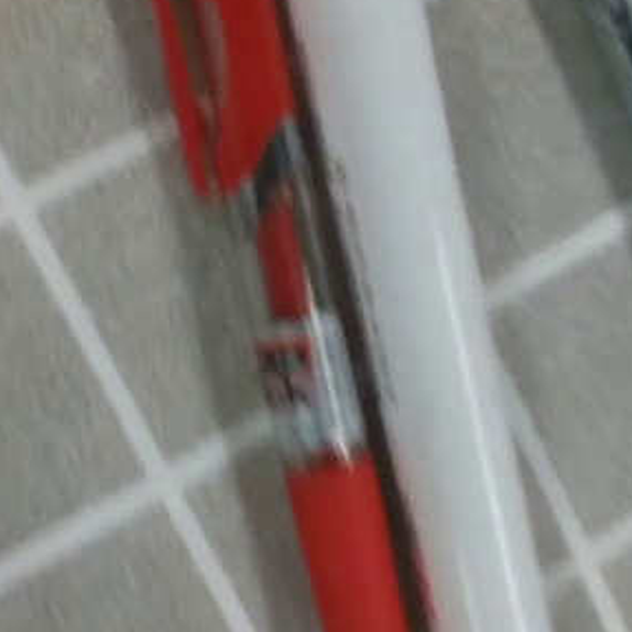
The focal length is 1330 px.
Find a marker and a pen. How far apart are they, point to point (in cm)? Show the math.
Marker: at (417, 355), depth ≈ 16.5 cm
Pen: at (311, 386), depth ≈ 16.8 cm
Difference in the image plane ≈ 1.3 cm
Depth difference = 16.8 - 16.5 = 0.3 cm
Total distance = √(difference in the image plane² + depth difference²) = √(1.3² + 0.3²) = 1.3 cm
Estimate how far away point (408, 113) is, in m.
0.161
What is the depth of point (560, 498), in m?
0.184
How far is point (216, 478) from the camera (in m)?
0.174
